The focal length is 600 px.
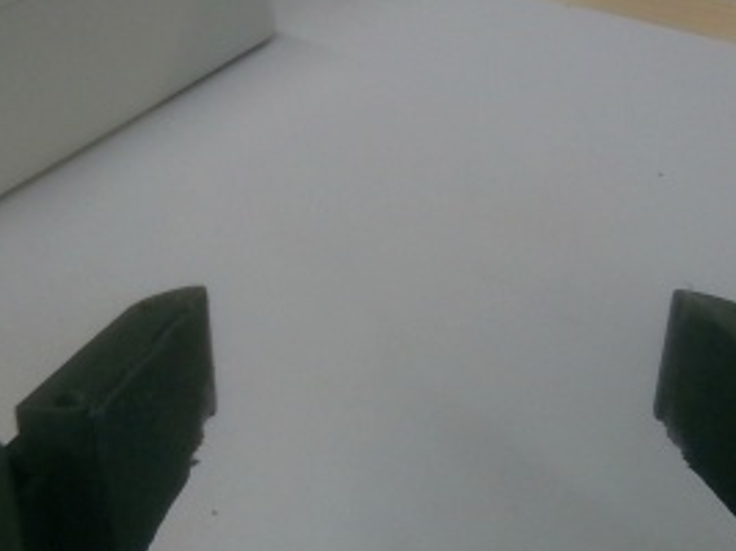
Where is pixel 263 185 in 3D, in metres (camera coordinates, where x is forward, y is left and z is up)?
(0.317, 0.055, 0.047)

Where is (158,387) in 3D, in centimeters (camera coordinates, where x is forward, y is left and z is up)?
(7.8, 2.7, -1.4)

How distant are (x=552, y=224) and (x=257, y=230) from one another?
0.139 metres

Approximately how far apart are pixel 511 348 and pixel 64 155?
0.948ft

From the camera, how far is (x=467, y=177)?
294 mm

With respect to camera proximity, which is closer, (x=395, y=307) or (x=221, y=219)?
(x=395, y=307)

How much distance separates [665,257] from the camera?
0.240 metres

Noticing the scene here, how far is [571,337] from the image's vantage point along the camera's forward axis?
224 millimetres

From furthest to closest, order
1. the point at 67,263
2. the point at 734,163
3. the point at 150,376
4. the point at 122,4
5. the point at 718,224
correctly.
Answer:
the point at 122,4
the point at 67,263
the point at 734,163
the point at 718,224
the point at 150,376

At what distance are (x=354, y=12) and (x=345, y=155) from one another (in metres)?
0.165

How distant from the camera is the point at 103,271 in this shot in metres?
0.295

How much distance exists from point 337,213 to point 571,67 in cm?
16.5

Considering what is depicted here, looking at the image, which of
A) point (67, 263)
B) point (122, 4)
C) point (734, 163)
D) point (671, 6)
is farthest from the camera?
point (671, 6)

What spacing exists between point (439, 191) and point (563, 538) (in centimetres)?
16.7

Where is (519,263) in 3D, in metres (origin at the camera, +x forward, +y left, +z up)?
(0.252, -0.064, 0.005)

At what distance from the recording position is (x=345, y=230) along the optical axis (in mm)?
284

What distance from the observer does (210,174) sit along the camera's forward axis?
1.089ft

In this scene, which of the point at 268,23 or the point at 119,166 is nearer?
the point at 119,166

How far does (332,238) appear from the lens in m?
0.282

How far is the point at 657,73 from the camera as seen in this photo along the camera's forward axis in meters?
0.322

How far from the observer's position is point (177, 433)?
84mm

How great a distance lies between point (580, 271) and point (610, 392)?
0.186 feet

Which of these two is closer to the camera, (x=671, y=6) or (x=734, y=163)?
(x=734, y=163)
